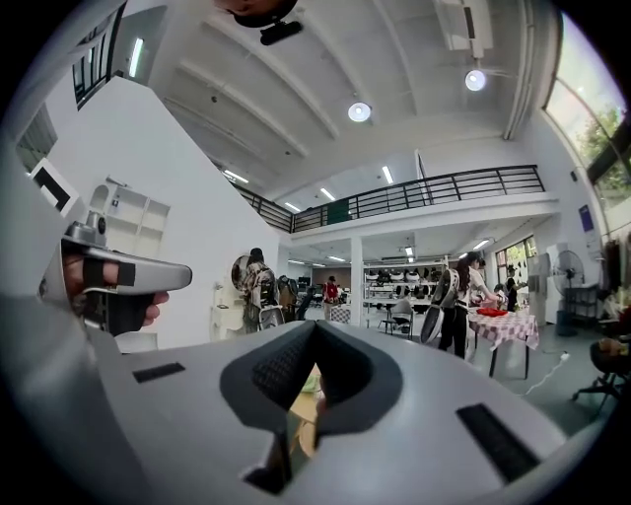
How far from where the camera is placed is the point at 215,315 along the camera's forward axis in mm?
1573

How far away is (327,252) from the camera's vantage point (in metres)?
6.264

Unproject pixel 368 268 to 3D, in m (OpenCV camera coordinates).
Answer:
(1.300, 0.470, 3.633)

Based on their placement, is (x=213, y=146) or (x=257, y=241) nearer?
(x=257, y=241)

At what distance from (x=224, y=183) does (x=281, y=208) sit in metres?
3.169

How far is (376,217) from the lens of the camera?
11.011 ft

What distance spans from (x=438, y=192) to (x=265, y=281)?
4.063 m

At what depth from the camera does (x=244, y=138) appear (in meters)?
4.453

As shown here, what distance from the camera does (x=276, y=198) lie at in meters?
6.442

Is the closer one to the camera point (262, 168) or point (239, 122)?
point (239, 122)

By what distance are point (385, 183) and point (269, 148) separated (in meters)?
4.951

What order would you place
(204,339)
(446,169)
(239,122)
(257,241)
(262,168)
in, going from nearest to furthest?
(204,339)
(257,241)
(446,169)
(239,122)
(262,168)

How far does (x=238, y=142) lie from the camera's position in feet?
14.315

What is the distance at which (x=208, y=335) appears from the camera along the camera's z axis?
1539 mm

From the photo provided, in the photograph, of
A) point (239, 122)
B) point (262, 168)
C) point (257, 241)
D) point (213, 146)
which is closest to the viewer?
point (257, 241)

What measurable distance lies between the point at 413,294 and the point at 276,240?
348.3 centimetres

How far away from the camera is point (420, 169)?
3.743 m

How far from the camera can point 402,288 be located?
11.076 feet

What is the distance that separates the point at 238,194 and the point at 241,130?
4.142 m

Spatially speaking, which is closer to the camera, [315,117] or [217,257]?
[217,257]

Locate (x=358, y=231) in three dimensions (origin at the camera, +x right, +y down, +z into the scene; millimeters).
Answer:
(1051, -480, 3669)

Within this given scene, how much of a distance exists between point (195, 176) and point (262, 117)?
363.7 cm

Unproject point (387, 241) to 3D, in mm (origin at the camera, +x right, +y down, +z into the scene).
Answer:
(2271, -290, 4482)
